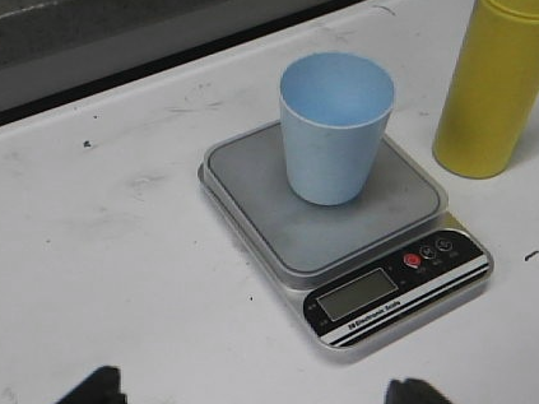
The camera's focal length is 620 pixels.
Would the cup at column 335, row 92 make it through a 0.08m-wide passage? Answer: Yes.
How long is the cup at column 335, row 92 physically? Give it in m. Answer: 0.101m.
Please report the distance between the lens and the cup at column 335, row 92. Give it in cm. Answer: 43.4cm.
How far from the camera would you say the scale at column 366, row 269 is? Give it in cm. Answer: 43.5cm.
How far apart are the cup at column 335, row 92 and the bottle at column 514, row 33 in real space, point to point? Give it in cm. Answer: 12.2cm.
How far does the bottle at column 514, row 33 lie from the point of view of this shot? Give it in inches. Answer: 16.4in.
